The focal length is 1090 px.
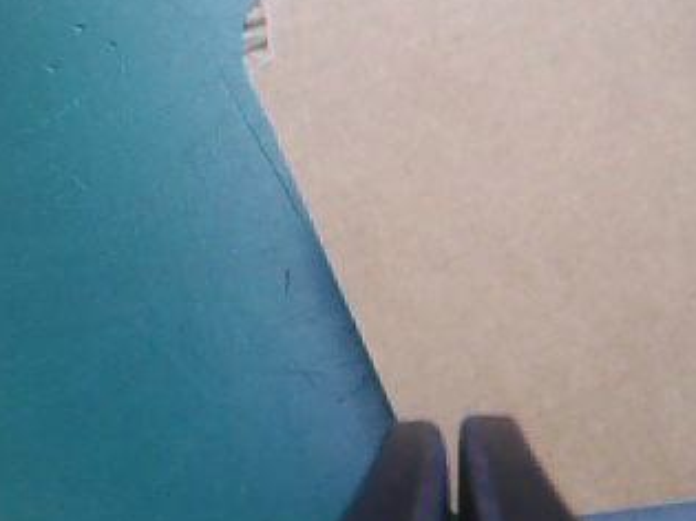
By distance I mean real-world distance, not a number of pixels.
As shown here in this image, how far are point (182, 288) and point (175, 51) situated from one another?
67 millimetres

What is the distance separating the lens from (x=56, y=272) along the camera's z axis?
29.2 cm

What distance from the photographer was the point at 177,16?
307mm

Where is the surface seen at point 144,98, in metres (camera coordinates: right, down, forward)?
(-0.055, -0.044, 0.302)

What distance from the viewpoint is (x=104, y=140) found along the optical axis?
300 millimetres

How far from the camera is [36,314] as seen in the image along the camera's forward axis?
0.951 ft

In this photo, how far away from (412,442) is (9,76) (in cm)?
22.8

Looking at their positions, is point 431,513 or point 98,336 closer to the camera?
point 431,513

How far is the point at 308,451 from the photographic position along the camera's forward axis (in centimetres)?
27.9

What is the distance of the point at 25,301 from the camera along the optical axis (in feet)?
0.954

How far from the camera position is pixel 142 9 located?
308mm

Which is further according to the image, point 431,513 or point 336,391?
point 336,391

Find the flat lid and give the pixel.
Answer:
(630, 179)

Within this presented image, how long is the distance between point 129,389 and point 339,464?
5.6 centimetres

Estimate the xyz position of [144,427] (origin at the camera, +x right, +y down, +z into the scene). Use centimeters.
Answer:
(-5.0, 4.2, 28.2)

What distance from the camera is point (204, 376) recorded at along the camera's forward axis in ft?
0.934

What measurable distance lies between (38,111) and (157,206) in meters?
0.042
